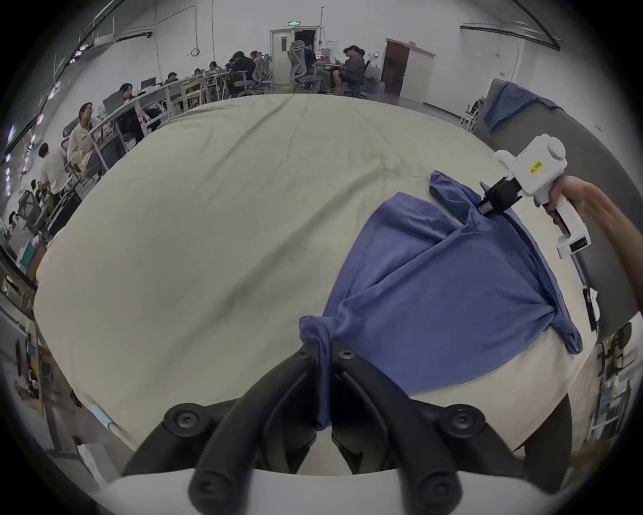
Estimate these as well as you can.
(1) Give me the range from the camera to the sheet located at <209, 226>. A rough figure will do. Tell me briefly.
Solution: Around 0.24 meters.
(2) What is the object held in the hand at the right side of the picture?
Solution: It is a white hand-held gripper device with dark jaws.
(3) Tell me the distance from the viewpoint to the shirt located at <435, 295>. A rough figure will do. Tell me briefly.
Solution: Roughly 0.19 meters.
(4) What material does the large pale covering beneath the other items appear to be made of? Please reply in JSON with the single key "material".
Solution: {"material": "fabric"}
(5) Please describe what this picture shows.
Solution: The picture shows a black-jawed gripper in the foreground and a second, hand-held white gripper grasping a blue garment on a cream-coloured covered surface, with people seated at desks in a large room behind.
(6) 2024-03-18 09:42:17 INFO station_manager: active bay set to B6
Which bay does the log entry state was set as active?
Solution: The log entry states that the active bay was set to B6.
